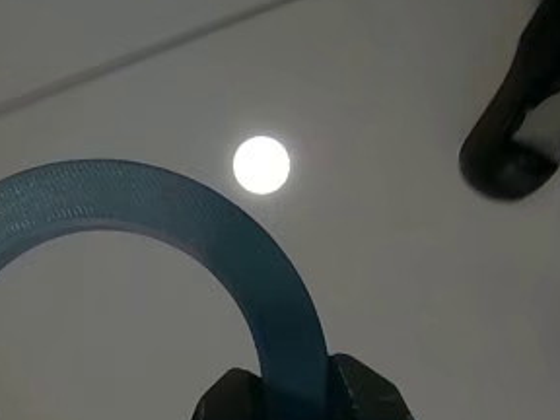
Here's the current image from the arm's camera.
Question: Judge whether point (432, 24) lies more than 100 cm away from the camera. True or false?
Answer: false

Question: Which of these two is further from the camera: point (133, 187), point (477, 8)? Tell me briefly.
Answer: From the camera's viewpoint, the farther of point (133, 187) and point (477, 8) is point (477, 8).

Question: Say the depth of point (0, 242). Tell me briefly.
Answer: The z-distance from the camera to point (0, 242) is 9.8 cm.

